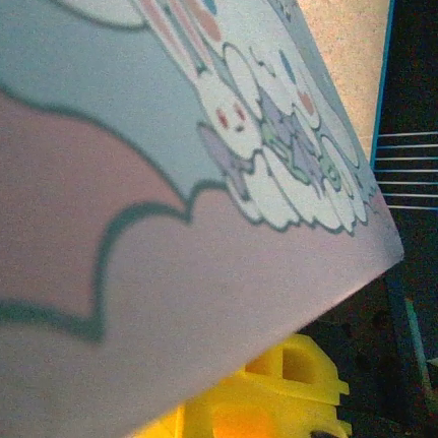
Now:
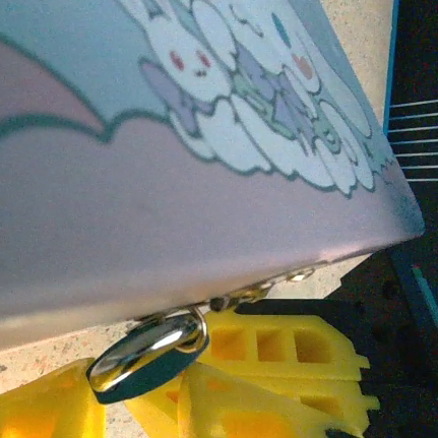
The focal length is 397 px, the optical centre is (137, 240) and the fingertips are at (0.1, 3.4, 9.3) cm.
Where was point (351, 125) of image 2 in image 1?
[345, 157]
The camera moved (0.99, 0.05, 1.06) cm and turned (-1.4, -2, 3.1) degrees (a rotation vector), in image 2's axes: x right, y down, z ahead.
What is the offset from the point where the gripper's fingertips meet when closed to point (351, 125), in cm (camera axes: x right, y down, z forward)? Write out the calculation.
Match in image 1: (345, 157)
Lens distortion: small
With the camera's turn undone = (345, 157) rotated by (1.4, 2, -3.1) degrees = (359, 133)
Shift in x = 359 − 351 = 8 px, too small to triangulate
Depth ≈ 12.6 cm
Right of the camera = (x − centre x) × depth ÷ focal length = (351 − 137) × 12.6 ÷ 397 = 6.8 cm
Down from the camera = (y − centre y) × depth ÷ focal length = (125 − 240) × 12.6 ÷ 397 = -3.6 cm
From the fingertips = (right, down, depth) − fingertips = (6.8, -3.6, 12.6) − (0.1, 3.4, 9.3) = (6.7, -7.0, 3.3) cm
Between the fingers? no
